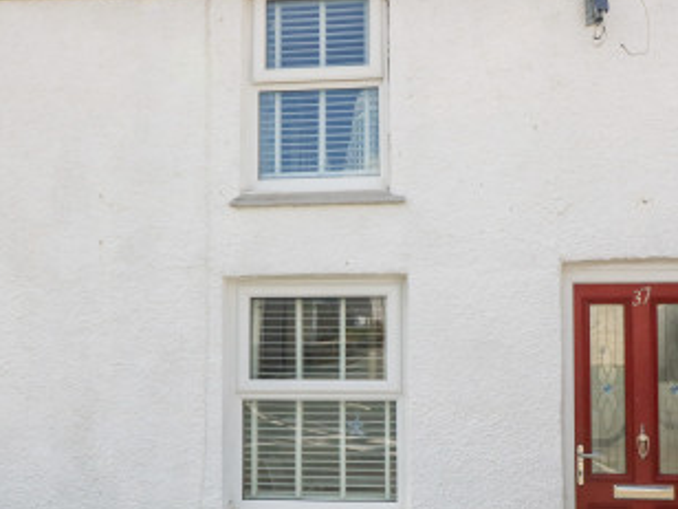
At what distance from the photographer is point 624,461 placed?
5470 mm

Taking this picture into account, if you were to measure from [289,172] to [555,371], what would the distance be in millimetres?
2273

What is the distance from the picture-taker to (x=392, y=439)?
5713 millimetres

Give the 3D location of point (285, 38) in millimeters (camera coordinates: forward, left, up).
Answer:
(6125, 373, 1510)

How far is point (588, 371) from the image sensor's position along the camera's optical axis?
219 inches

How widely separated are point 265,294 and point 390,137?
1.36 m

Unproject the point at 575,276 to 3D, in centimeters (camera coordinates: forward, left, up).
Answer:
(557, -157, -15)

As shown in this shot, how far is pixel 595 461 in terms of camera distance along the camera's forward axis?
549 centimetres

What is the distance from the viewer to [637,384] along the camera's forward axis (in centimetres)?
550

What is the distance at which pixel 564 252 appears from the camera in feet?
17.9

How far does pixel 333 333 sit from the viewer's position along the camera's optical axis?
5.83 m

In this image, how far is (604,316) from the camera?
5.57m

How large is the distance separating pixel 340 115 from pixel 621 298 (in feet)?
7.52

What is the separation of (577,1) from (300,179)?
7.20 feet

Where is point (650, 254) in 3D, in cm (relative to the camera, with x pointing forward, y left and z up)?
(539, -200, 0)

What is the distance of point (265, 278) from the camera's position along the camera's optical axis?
5818 mm
